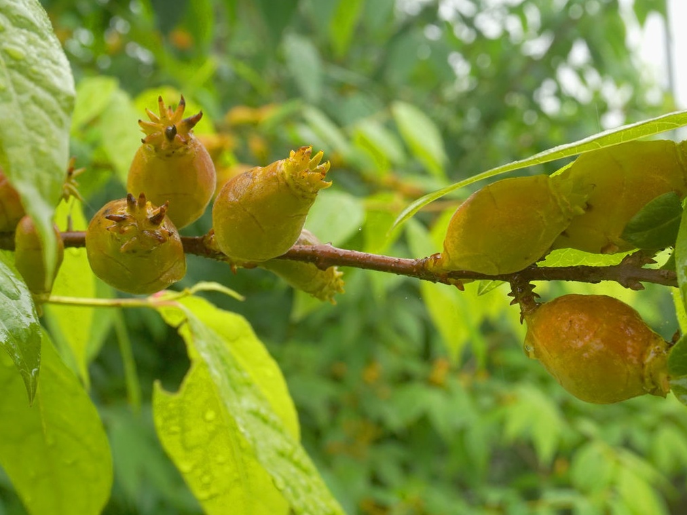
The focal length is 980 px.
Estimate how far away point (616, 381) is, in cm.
15.7
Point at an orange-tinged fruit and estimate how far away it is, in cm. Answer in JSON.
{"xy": [628, 187], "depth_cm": 16.0}
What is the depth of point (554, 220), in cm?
16.0
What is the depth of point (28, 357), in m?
0.16
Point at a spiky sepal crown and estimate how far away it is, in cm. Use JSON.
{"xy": [140, 224], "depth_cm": 16.4}
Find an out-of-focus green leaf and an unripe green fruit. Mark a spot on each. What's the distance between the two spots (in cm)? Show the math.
Out-of-focus green leaf: at (592, 144), depth ~ 15.1 cm
Unripe green fruit: at (508, 225), depth ~ 16.0 cm
Gap across the image ~ 1.7 cm
Depth gap = 16.0 - 15.1 = 0.9 cm
Distance = sqrt(gap across the image**2 + depth gap**2) = sqrt(1.7**2 + 0.9**2) = 1.9 cm
